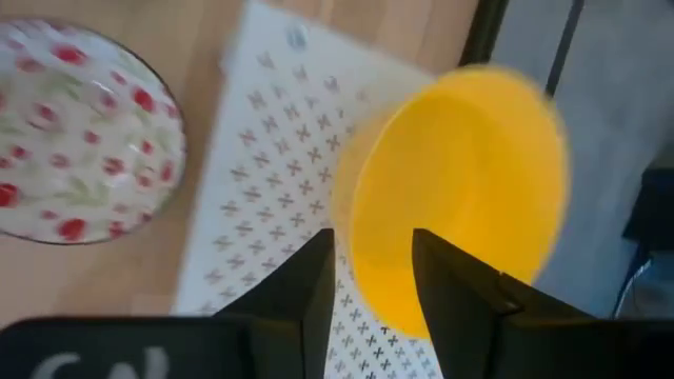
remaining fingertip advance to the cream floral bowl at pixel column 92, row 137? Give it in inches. That'd be 4 inches.
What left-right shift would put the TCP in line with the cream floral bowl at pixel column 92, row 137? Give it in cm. 16 centimetres left, more or less.
